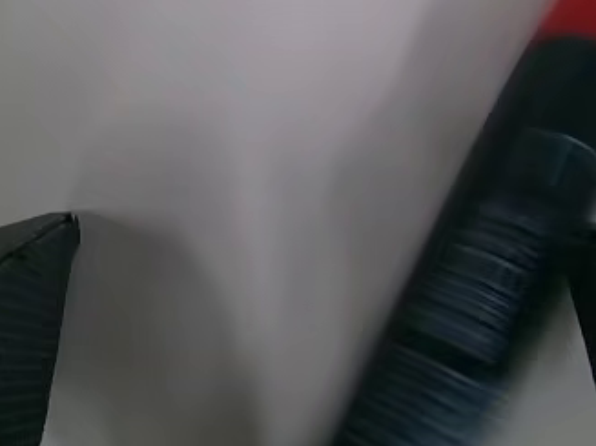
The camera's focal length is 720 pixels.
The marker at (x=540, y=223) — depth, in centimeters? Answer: ~9.3 cm
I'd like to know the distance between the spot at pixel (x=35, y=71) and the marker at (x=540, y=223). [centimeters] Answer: ~7.3 cm
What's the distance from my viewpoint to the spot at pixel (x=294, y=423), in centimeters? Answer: ~9.9 cm
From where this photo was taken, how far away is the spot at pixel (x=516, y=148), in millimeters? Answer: ~95 mm
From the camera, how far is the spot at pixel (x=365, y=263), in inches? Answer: ~4.0 in
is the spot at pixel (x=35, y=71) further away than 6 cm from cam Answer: yes
